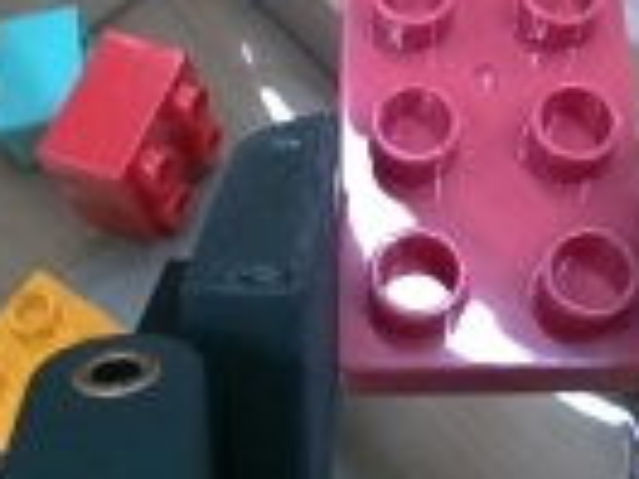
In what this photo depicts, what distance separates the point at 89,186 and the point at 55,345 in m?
0.032

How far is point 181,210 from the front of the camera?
23.3 centimetres

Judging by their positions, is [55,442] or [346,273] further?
[346,273]

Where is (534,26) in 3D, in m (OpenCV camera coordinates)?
(0.026, -0.025, 0.121)

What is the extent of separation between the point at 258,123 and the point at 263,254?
174mm

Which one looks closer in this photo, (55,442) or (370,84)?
(55,442)

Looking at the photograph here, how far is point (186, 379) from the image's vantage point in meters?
0.070

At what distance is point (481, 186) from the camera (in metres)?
0.113

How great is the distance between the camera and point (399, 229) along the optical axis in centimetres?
10.3

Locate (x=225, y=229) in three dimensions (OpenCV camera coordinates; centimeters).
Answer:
(-0.7, -0.1, 8.2)

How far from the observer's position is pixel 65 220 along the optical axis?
24.4 cm

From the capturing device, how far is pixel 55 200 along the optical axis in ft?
0.810

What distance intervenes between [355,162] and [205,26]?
0.156 meters

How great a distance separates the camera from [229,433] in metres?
0.077

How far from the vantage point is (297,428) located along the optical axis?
7.7 cm

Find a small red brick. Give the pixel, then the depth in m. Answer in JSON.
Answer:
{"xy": [128, 133], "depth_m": 0.211}
